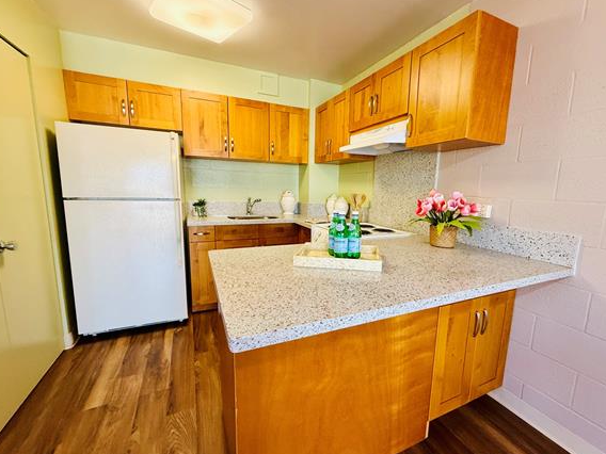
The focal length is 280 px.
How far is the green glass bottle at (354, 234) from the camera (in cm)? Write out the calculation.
Edge pixels: (354, 211), (354, 258)
Real span ≈ 23.2 cm
Apparent span = 258 - 211 = 47 px
Depth = focal length · real span / apparent span = 280 · 23.2 / 47 = 138.2 cm
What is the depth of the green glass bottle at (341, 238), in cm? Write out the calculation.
Edge pixels: (340, 213), (340, 258)
Real span ≈ 22.0 cm
Apparent span = 258 - 213 = 45 px
Depth = focal length · real span / apparent span = 280 · 22.0 / 45 = 136.9 cm
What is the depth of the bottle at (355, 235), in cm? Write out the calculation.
Edge pixels: (355, 210), (353, 258)
Real span ≈ 23.4 cm
Apparent span = √((355 - 353)² + (258 - 210)²) = 48 px
Depth = focal length · real span / apparent span = 280 · 23.4 / 48 = 136.5 cm
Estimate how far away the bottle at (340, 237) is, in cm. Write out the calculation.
Edge pixels: (341, 212), (340, 258)
Real span ≈ 22.2 cm
Apparent span = √((341 - 340)² + (258 - 212)²) = 46 px
Depth = focal length · real span / apparent span = 280 · 22.2 / 46 = 135.1 cm
